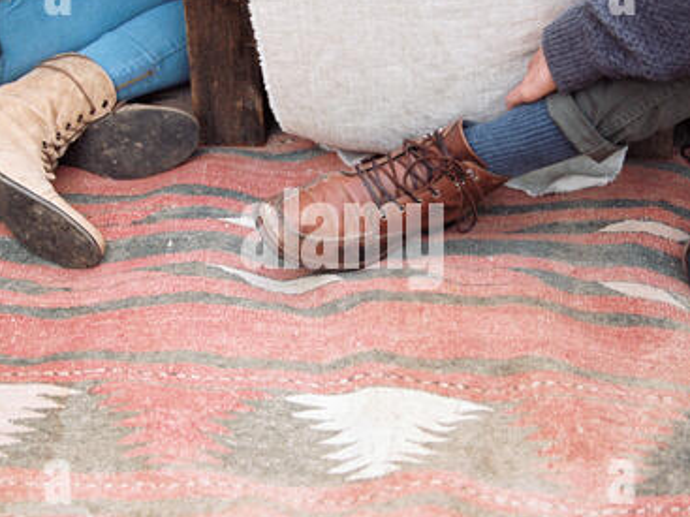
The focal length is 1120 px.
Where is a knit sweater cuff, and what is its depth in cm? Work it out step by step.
Pixel: (570, 51)
Opposite edges: (564, 14), (574, 91)
Apparent size = sqrt((574 - 564)**2 + (91 - 14)**2) = 78 px
True size ~ 8.7 cm
Depth = focal length * true size / apparent size = 1120 * 8.7 / 78 = 124.9 cm
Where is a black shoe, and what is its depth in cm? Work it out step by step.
Pixel: (136, 143)
Opposite edges: (62, 158), (198, 130)
Apparent size = sqrt((198 - 62)**2 + (158 - 130)**2) = 139 px
True size ~ 18.3 cm
Depth = focal length * true size / apparent size = 1120 * 18.3 / 139 = 147.5 cm
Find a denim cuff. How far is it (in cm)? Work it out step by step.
Pixel: (580, 128)
Opposite edges: (549, 96), (608, 156)
Apparent size = sqrt((608 - 549)**2 + (156 - 96)**2) = 84 px
True size ~ 9.6 cm
Depth = focal length * true size / apparent size = 1120 * 9.6 / 84 = 128.0 cm
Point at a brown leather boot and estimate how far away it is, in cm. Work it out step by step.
Pixel: (378, 203)
Opposite edges: (267, 243), (486, 166)
Apparent size = sqrt((486 - 267)**2 + (243 - 166)**2) = 232 px
True size ~ 27.9 cm
Depth = focal length * true size / apparent size = 1120 * 27.9 / 232 = 134.7 cm
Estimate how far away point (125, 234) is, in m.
1.427
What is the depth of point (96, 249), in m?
1.359
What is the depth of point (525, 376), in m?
1.220
